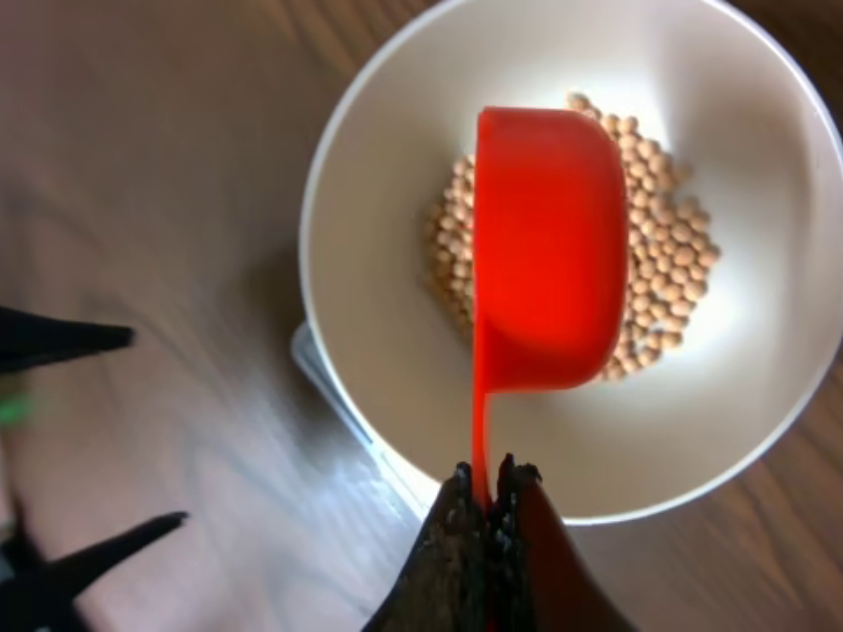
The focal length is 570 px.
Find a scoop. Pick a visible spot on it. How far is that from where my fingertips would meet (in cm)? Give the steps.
Where the fingertips would meet: pixel (472, 522), depth ~ 9.5 cm
Scoop: pixel (552, 193), depth ~ 9.4 cm
Forward = object depth - fingertip depth = 9.4 - 9.5 = -0.1 cm
Right of the fingertips ~ 1.3 cm
Down from the fingertips ~ -5.4 cm
Straight-line distance = sqrt(forward**2 + right**2 + down**2) = sqrt((-0.1)**2 + 1.3**2 + (-5.4)**2) = 5.6 cm
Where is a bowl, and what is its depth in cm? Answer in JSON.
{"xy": [633, 441], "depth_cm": 19.9}
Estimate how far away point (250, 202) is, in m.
0.321
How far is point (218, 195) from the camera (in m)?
0.327
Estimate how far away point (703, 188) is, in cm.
21.2
